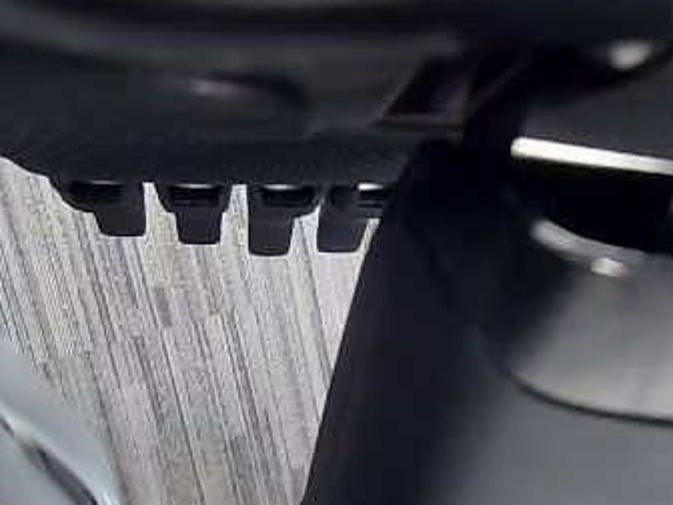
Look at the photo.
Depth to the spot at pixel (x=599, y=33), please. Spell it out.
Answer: forty-six millimetres
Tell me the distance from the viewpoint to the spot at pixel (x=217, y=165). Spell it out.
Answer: seventy-one millimetres
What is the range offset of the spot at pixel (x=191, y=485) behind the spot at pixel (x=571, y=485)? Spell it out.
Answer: six hundred twelve millimetres
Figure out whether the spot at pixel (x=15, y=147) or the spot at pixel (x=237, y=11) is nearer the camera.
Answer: the spot at pixel (x=237, y=11)
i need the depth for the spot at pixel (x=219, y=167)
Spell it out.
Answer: seventy-three millimetres
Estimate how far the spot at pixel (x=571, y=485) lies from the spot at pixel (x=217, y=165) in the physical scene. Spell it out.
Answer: forty-nine millimetres
